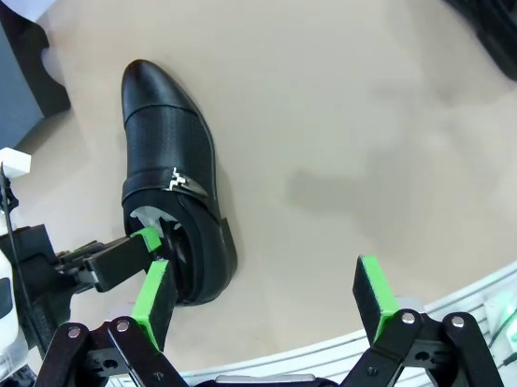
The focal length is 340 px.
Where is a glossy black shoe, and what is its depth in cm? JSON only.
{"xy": [169, 188], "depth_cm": 30.0}
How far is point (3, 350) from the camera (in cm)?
15.4
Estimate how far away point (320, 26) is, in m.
0.331
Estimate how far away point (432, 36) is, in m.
0.301
